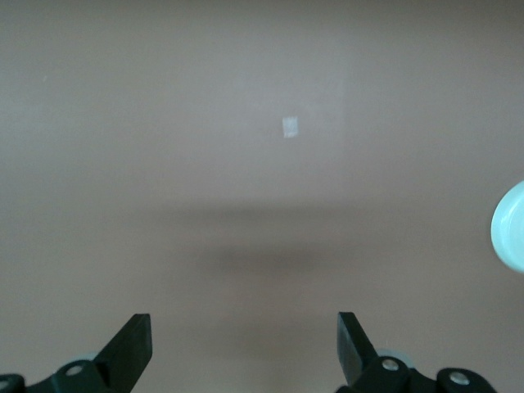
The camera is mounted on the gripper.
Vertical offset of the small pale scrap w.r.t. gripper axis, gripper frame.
159 millimeters up
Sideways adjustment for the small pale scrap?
53 millimeters right
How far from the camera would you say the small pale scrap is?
536 millimeters
